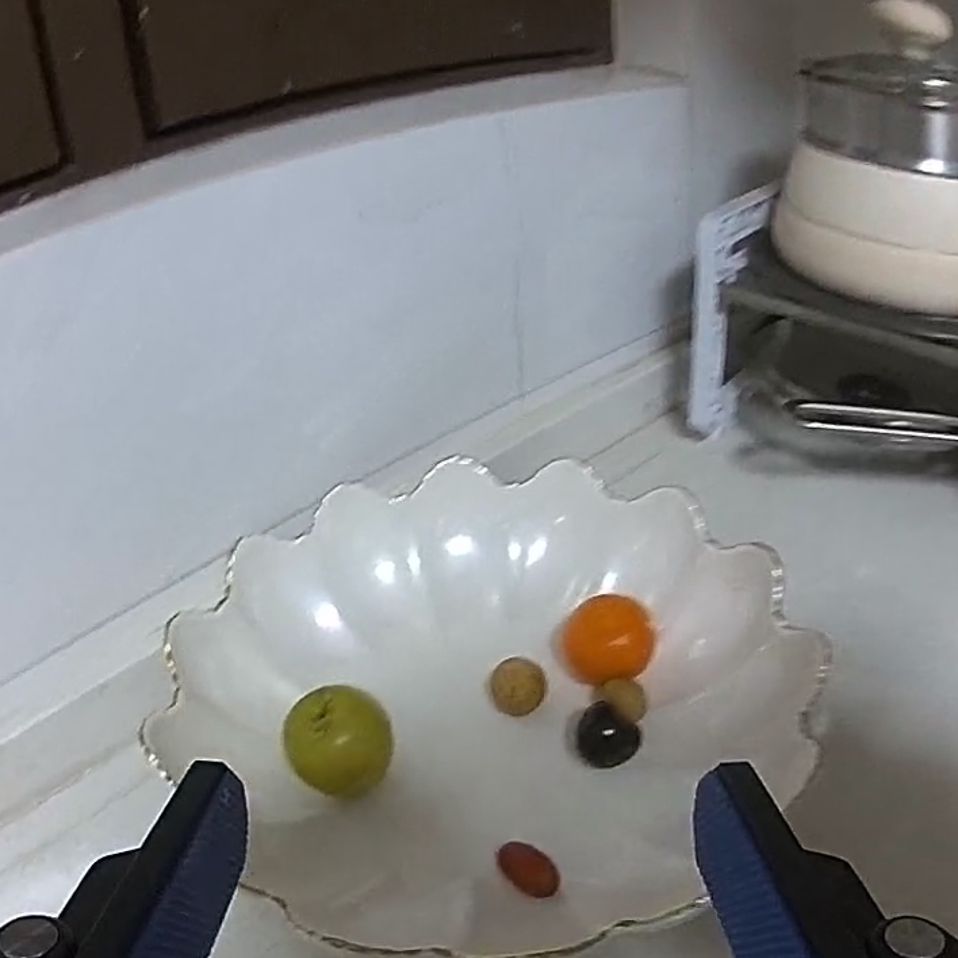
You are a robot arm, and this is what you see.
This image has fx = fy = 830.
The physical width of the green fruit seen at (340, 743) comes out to 47 mm.
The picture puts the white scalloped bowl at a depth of 440 mm.
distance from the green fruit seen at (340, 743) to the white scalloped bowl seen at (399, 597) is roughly 118 mm
